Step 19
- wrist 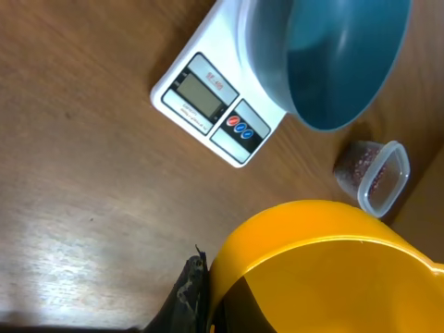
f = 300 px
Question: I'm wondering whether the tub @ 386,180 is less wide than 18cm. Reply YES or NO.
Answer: YES

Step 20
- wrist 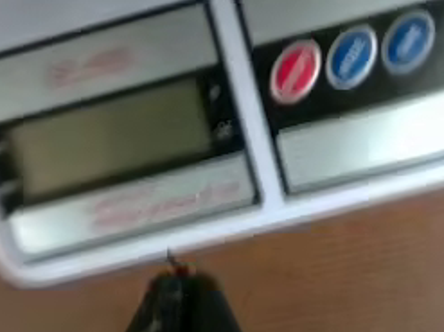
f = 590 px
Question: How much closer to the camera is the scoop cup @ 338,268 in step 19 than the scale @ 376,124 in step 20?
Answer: 6cm

